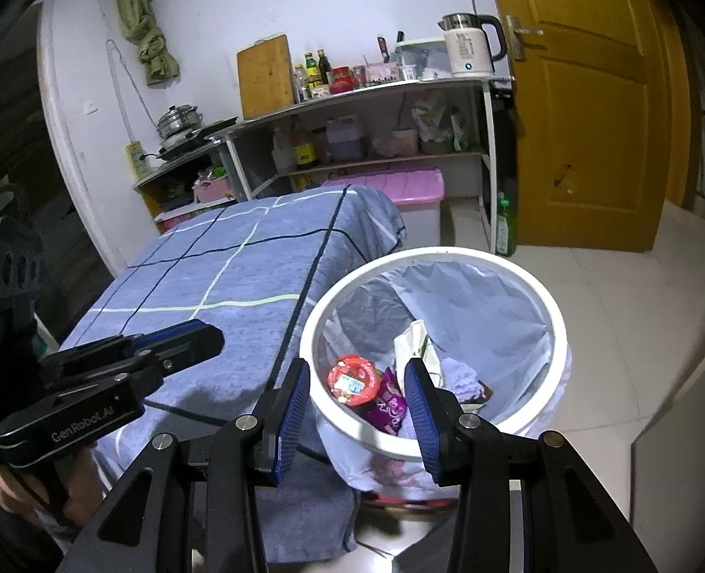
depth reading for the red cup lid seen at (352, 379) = 9.7 inches.
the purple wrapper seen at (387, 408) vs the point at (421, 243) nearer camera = The purple wrapper seen at (387, 408).
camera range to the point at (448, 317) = 14.0 inches.
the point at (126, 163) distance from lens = 44.4 inches.
